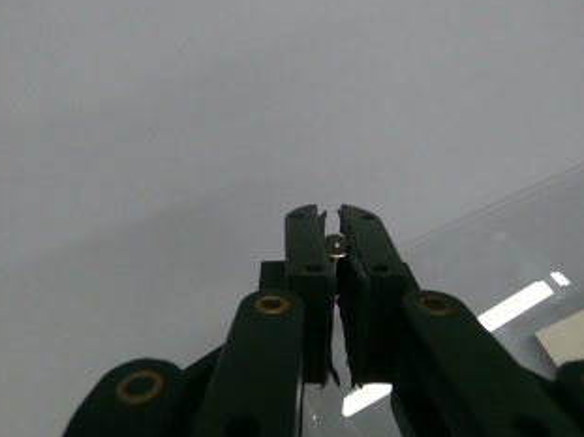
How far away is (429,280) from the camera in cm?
15.6

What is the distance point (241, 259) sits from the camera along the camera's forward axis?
0.154 meters

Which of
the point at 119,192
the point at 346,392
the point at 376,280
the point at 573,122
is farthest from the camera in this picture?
the point at 573,122

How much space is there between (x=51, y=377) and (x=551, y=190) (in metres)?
0.207

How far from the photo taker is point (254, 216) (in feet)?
0.530

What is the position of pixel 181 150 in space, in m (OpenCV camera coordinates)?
(-0.047, -0.029, 0.171)

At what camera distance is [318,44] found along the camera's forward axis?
201 millimetres

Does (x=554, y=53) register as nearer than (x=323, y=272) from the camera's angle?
No

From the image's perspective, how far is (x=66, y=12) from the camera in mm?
199

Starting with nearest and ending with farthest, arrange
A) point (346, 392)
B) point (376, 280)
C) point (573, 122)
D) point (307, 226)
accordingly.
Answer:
1. point (376, 280)
2. point (307, 226)
3. point (346, 392)
4. point (573, 122)

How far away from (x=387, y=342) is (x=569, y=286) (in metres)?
0.119

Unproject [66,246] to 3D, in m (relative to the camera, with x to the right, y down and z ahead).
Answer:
(-0.085, 0.011, 0.152)

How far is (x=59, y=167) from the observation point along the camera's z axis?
165mm

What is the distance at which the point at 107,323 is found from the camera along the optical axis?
14.2 cm

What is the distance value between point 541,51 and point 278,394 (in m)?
0.231

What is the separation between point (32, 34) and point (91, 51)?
0.030m

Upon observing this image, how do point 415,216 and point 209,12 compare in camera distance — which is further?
point 209,12

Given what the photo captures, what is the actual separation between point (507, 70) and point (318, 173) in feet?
0.378

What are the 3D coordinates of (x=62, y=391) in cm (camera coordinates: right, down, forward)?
(-7.5, 5.7, 13.2)

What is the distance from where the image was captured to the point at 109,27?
197mm

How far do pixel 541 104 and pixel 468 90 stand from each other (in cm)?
3.6

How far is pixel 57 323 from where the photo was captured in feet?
0.461

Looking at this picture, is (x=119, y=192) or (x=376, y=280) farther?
(x=119, y=192)
